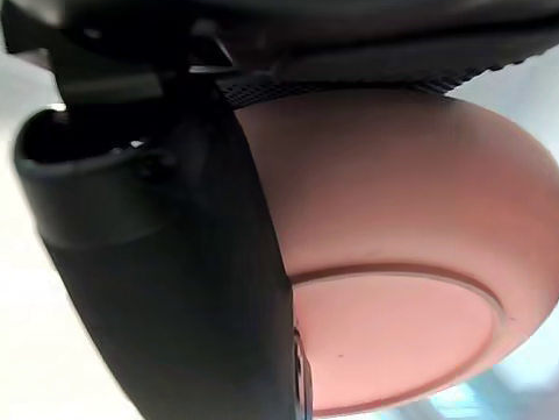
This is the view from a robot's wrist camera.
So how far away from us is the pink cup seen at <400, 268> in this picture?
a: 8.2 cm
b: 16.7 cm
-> a
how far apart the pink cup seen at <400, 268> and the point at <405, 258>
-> 0.3 cm
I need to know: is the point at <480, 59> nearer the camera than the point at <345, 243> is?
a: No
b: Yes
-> b
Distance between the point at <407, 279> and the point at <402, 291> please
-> 0.5 cm
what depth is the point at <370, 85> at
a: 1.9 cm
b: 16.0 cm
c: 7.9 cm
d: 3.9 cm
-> c
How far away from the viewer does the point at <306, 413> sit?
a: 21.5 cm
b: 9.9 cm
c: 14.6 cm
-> b
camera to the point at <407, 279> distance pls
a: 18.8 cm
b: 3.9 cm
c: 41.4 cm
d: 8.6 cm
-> d
